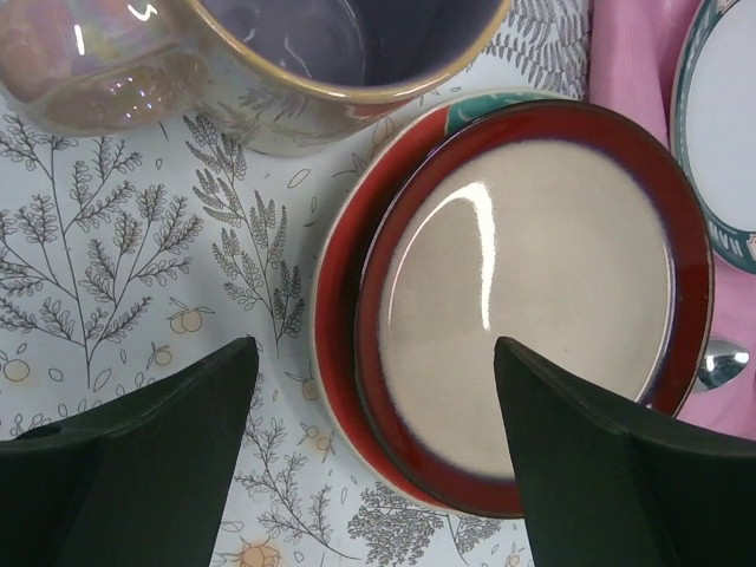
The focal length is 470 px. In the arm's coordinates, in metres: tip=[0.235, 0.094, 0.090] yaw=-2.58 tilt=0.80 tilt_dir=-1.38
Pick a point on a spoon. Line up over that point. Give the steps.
Spoon: at (725, 357)
Spot straight below the gripper: (331, 317)
Error right in the picture ≈ 0.267 m
Error up in the picture ≈ -0.046 m
Picture right, in the arm's axes = (cos(yaw), sin(yaw)) = (cos(-2.58), sin(-2.58)) = (-0.846, -0.533)
Picture up, in the arm's axes = (-sin(yaw), cos(yaw)) = (0.533, -0.846)
Move = error right * picture right + error up * picture up = 0.267 * (-0.846, -0.533) + (-0.046) * (0.533, -0.846) = (-0.250, -0.103) m
New position = tip + move = (0.235, 0.094) + (-0.250, -0.103) = (-0.015, -0.009) m
Distance to move = sqrt((-0.250)^2 + (-0.103)^2) = 0.270 m
Lined up before moving (within 0.02 m)? 0.270 >= 0.02, so no
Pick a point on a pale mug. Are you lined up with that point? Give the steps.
Pale mug: at (292, 76)
Spot straight below the gripper: (331, 317)
Error right in the picture ≈ -0.031 m
Error up in the picture ≈ 0.069 m
Picture right, in the arm's axes = (cos(yaw), sin(yaw)) = (cos(-2.58), sin(-2.58)) = (-0.846, -0.533)
Picture up, in the arm's axes = (-sin(yaw), cos(yaw)) = (0.533, -0.846)
Move = error right * picture right + error up * picture up = -0.031 * (-0.846, -0.533) + 0.069 * (0.533, -0.846) = (0.063, -0.042) m
New position = tip + move = (0.235, 0.094) + (0.063, -0.042) = (0.298, 0.052) m
Distance to move = sqrt(0.063^2 + (-0.042)^2) = 0.076 m
Lined up (within 0.02 m)? 0.076 >= 0.02, so no
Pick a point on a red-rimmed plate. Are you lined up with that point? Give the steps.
Red-rimmed plate: at (549, 229)
Spot straight below the gripper: (331, 317)
Error right in the picture ≈ 0.112 m
Error up in the picture ≈ 0.037 m
Picture right, in the arm's axes = (cos(yaw), sin(yaw)) = (cos(-2.58), sin(-2.58)) = (-0.846, -0.533)
Picture up, in the arm's axes = (-sin(yaw), cos(yaw)) = (0.533, -0.846)
Move = error right * picture right + error up * picture up = 0.112 * (-0.846, -0.533) + 0.037 * (0.533, -0.846) = (-0.075, -0.091) m
New position = tip + move = (0.235, 0.094) + (-0.075, -0.091) = (0.160, 0.003) m
Distance to move = sqrt((-0.075)^2 + (-0.091)^2) = 0.118 m
Lined up (within 0.02 m)? 0.118 >= 0.02, so no
